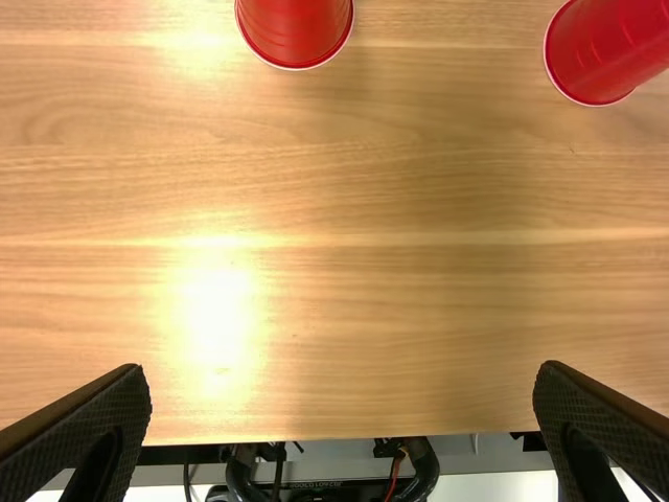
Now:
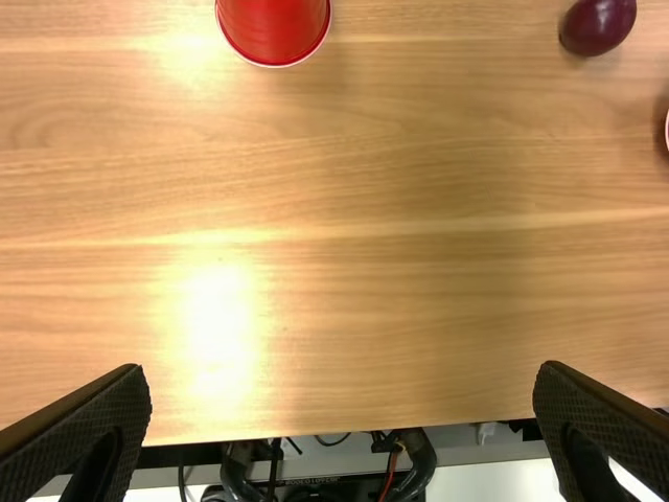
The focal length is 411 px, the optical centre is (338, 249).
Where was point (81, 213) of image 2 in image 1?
[92, 212]
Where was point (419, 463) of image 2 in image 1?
[422, 471]
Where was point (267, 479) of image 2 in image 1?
[271, 481]
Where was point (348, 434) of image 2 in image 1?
[352, 440]
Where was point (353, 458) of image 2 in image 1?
[357, 462]
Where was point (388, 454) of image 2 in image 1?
[391, 459]
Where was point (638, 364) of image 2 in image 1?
[644, 382]
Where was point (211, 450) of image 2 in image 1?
[216, 450]
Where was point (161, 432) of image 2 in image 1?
[164, 433]
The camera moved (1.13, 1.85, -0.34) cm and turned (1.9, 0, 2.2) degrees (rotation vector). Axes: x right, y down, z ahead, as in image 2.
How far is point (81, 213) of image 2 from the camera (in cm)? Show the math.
Same point in image 1: (92, 212)
Lens distortion: small
With the camera's turn undone = (92, 212) rotated by (-1.9, 0, -2.2) degrees = (92, 235)
Parallax in y = 235 − 213 = 22 px
Pixels from centre = 235 − 249 = -14 px
Depth = (focal length × move down − pixels from centre × move ahead) ÷ parallax = (411 × 1.85 − (-14) × (-0.34)) ÷ 22 = (760.35 − 4.76) ÷ 22 = 755.59 ÷ 22 = 34.3 cm
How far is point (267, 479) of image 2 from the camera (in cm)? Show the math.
Same point in image 1: (271, 481)
Lens distortion: small
With the camera's turn undone = (271, 481) rotated by (-1.9, 0, -2.2) degrees = (279, 502)
Parallax in y = 502 − 479 = 23 px
Pixels from centre = 502 − 249 = 253 px
Depth = (focal length × move down − pixels from centre × move ahead) ÷ parallax = (411 × 1.85 − 253 × (-0.34)) ÷ 23 = (760.35 − (-86.02)) ÷ 23 = 846.37 ÷ 23 = 36.8 cm
